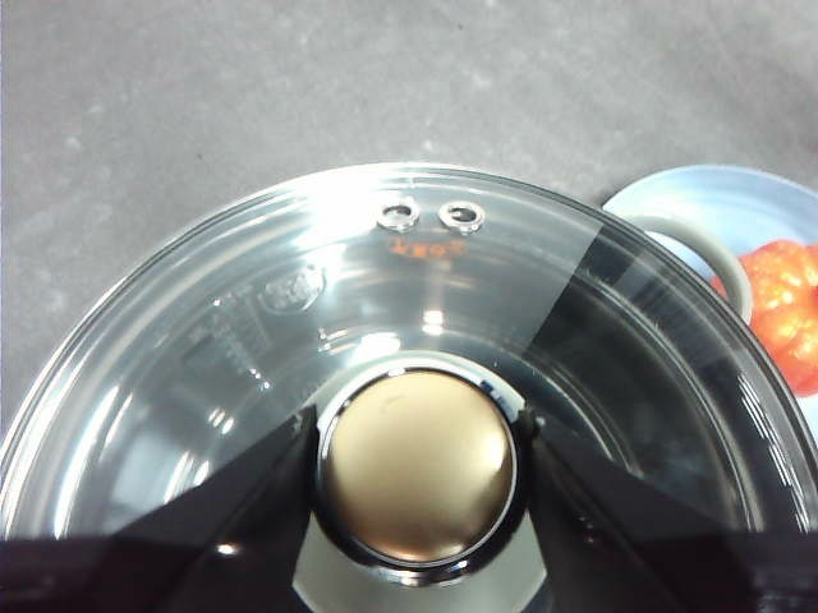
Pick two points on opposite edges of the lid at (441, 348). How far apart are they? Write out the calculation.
Real size ~ 23.2 cm
Edges: (56, 352), (756, 345)
Size in pixels = sqrt((756 - 56)**2 + (352 - 345)**2) = 700 px
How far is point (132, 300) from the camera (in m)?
0.198
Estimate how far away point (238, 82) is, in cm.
43.8
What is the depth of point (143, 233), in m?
0.377
